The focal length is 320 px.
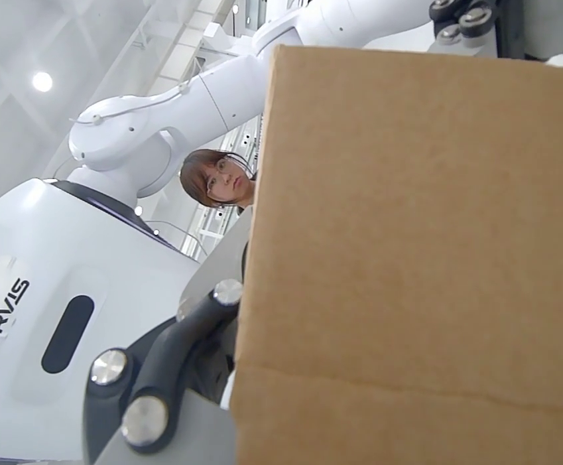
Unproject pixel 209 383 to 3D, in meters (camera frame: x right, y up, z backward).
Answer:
(-0.016, -0.033, -0.072)

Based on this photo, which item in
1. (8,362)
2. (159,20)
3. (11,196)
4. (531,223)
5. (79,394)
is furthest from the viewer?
(159,20)

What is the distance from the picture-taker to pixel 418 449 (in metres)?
0.05

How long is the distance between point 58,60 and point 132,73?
1.14m

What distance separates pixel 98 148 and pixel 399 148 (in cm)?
41.7

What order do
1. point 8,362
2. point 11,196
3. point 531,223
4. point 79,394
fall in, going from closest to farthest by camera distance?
point 531,223
point 8,362
point 79,394
point 11,196

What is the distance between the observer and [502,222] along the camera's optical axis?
6.4 cm

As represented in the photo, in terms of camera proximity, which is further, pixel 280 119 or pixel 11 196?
pixel 11 196

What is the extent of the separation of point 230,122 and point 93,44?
16.797 feet

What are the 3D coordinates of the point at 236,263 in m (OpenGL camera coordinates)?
(-0.013, -0.008, -0.090)

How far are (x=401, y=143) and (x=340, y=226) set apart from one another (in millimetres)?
26

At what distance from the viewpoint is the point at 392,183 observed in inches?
2.62

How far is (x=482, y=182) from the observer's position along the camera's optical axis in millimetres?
67

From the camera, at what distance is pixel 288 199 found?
2.56 inches

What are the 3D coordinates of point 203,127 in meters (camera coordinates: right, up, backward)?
(-0.107, 0.141, -0.406)

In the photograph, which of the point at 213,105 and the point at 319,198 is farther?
the point at 213,105

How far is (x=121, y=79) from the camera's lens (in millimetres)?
4610

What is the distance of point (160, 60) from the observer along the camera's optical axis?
200.07 inches

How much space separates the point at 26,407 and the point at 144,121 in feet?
1.05

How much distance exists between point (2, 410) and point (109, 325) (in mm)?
105

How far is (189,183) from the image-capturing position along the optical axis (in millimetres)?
996

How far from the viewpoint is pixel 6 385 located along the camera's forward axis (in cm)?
25.7

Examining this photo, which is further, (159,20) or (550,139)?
(159,20)
